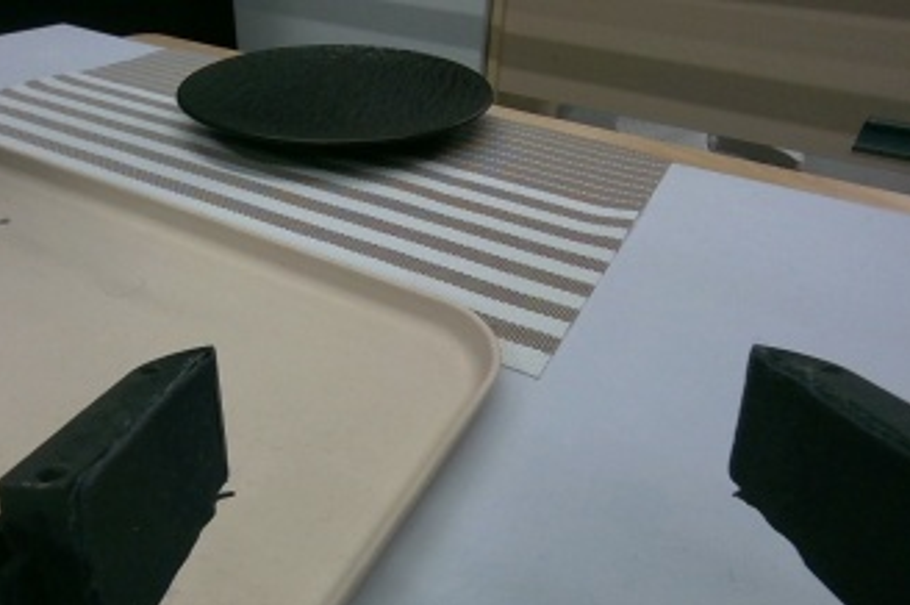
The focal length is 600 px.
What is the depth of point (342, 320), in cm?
23.4
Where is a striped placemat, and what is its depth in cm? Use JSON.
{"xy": [489, 217], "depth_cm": 31.3}
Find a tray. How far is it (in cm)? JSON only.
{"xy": [29, 278], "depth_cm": 24.7}
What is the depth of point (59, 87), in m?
0.448
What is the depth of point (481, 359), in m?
0.212
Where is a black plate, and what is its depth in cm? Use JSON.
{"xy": [298, 95], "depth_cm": 42.3}
